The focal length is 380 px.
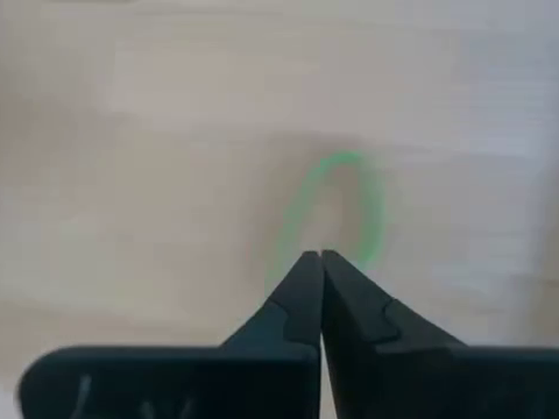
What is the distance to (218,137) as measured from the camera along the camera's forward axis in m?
0.160

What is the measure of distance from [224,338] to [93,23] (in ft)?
0.485

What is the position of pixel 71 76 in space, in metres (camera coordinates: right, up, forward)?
(-0.091, 0.058, 0.164)

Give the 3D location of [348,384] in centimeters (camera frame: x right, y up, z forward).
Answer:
(1.4, -3.5, 7.5)

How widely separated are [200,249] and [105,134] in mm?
66

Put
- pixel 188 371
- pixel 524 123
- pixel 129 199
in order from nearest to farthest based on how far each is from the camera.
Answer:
1. pixel 188 371
2. pixel 524 123
3. pixel 129 199

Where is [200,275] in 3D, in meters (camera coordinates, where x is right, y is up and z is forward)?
(-0.035, -0.029, 0.168)

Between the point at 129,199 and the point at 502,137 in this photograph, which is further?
the point at 129,199

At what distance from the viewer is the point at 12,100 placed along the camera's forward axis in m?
0.168

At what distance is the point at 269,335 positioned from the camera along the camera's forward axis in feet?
0.198

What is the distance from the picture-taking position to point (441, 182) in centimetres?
15.1

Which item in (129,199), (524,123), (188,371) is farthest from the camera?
(129,199)

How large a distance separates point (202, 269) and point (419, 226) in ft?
0.310

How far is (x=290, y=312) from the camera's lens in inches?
2.68

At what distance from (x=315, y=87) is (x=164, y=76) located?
0.208ft

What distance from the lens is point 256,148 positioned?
0.520ft

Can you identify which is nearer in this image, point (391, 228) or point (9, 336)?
point (391, 228)

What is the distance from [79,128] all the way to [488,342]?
0.650 feet

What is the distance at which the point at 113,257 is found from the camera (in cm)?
17.2

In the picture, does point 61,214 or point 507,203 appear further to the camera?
point 61,214

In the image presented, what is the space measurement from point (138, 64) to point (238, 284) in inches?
4.08

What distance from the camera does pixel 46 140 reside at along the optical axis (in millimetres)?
169

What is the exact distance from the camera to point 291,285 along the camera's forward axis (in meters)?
0.080
